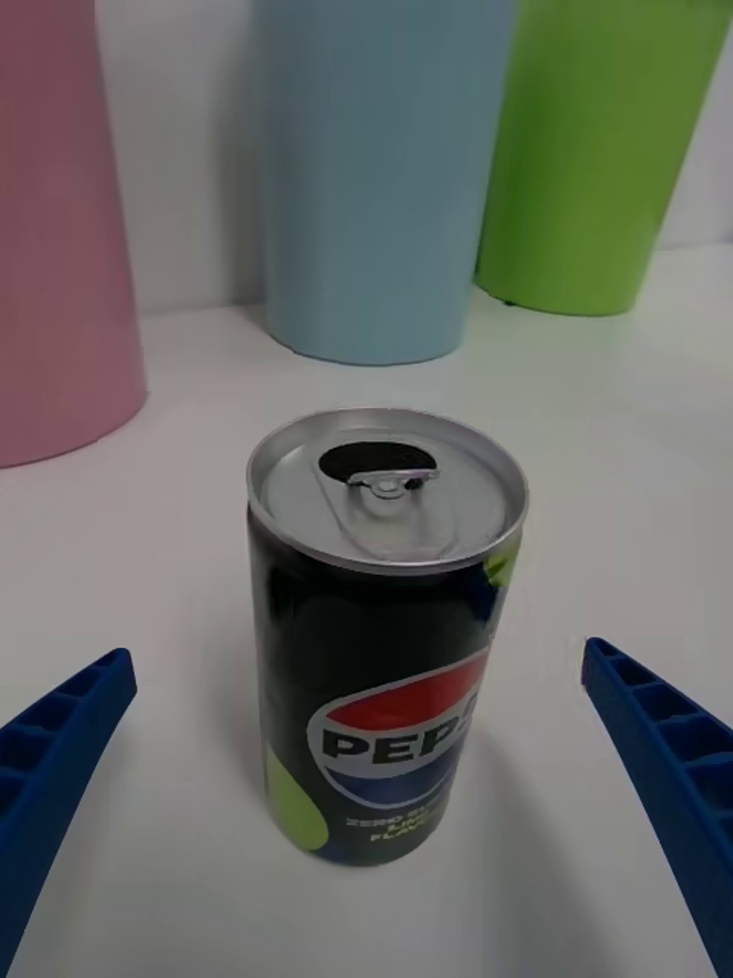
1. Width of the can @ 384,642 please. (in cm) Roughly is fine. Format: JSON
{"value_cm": 5}
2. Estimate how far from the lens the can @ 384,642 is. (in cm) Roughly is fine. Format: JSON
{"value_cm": 10}
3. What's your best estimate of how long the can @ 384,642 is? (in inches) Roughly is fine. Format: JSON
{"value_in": 4}
